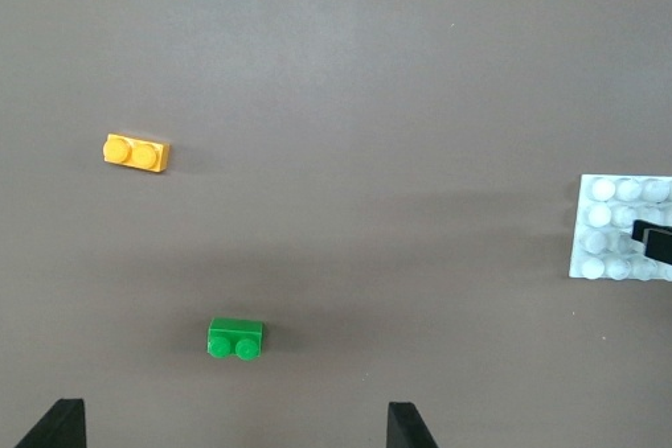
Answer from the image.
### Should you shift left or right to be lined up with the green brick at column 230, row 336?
left

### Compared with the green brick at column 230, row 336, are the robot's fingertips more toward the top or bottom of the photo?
bottom

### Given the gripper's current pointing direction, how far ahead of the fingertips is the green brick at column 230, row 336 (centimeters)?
42.4

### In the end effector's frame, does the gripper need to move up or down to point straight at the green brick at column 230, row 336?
down

